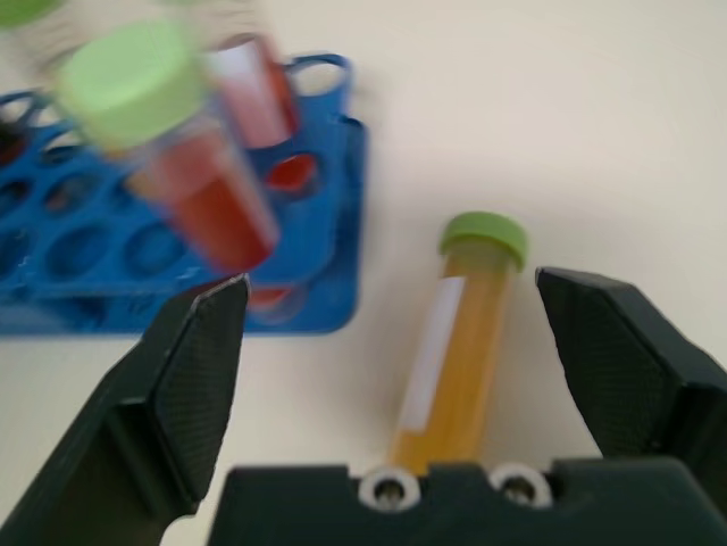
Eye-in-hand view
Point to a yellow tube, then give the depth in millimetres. (456, 333), 154 millimetres
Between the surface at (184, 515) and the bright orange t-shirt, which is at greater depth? This image doesn't seem to have a bright orange t-shirt in it.
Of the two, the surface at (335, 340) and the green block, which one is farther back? No green block in view, so I can't say.
